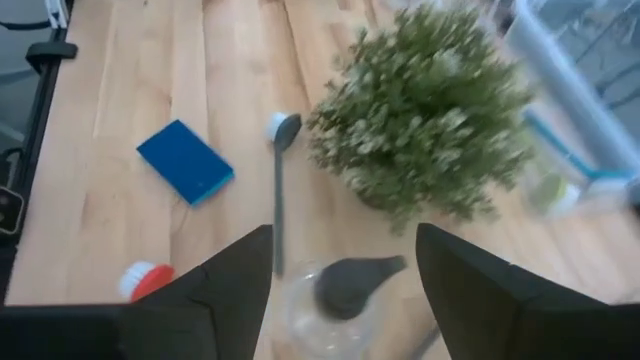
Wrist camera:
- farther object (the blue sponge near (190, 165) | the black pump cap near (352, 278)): blue sponge
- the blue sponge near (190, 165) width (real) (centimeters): 6
